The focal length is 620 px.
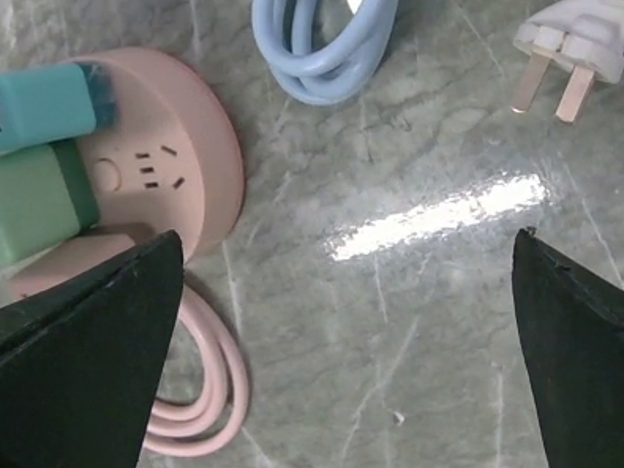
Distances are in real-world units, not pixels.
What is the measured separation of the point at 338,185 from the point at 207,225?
5.7 centimetres

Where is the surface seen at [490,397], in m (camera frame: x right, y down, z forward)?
(0.074, 0.067, 0.258)

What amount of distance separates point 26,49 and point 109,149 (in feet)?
0.29

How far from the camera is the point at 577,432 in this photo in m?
0.10

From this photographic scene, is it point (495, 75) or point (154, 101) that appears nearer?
point (495, 75)

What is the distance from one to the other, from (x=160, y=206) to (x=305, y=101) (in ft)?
0.25

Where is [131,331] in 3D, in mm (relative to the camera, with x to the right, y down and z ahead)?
(-34, 18, 124)

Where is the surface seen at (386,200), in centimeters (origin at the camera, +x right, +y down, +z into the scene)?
(3.0, -1.4, 24.5)

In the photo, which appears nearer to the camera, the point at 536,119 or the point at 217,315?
the point at 536,119

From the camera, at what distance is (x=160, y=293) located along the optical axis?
0.454ft

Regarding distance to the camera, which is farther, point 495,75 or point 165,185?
point 165,185

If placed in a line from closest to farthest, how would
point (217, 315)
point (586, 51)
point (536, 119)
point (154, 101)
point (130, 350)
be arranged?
point (130, 350), point (586, 51), point (536, 119), point (154, 101), point (217, 315)

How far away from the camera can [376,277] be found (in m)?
0.26

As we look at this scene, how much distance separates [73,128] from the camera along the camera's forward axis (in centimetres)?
23.1

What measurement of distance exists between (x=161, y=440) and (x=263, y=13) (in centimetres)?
25.9

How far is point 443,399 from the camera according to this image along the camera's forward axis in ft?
0.88

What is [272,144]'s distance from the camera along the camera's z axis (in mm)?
260

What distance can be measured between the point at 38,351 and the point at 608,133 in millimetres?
179

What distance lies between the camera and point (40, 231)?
25.2 centimetres

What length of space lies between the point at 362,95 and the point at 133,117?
92 millimetres

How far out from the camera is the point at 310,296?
0.923 ft

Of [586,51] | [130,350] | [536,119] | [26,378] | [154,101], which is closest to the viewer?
[26,378]

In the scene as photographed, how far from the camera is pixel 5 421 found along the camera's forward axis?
8.4 cm
